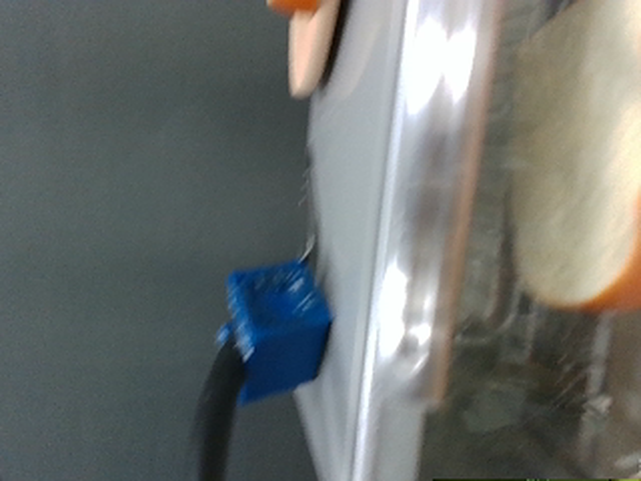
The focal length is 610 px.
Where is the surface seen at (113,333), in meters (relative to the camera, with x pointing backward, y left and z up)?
(-0.628, 0.222, -0.096)

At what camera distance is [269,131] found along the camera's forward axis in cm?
55.4

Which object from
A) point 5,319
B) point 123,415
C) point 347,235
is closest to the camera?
point 347,235

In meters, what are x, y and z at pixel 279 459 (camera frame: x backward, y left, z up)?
(-0.766, 0.064, -0.274)

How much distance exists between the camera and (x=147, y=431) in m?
0.69

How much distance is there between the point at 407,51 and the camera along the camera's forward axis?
20.7cm

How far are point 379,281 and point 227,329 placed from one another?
108 millimetres

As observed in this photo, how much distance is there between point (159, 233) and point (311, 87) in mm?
304

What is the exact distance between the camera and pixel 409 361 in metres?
0.18

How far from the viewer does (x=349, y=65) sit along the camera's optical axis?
0.28 metres

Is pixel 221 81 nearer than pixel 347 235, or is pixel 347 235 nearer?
pixel 347 235

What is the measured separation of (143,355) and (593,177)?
1.712 feet

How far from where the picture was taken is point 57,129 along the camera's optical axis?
530 mm

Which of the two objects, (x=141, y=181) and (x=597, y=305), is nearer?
(x=597, y=305)

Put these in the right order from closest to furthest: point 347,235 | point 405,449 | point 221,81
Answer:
point 405,449, point 347,235, point 221,81

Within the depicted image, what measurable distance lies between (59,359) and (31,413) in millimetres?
78

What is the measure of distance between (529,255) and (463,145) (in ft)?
0.49

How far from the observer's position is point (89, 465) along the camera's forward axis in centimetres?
70.1

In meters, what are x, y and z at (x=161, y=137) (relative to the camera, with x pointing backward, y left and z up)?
(-0.544, 0.150, 0.090)

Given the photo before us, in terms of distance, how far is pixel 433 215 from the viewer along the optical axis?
165 mm

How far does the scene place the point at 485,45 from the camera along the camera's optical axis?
158 mm

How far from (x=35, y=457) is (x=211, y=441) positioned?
54.4cm
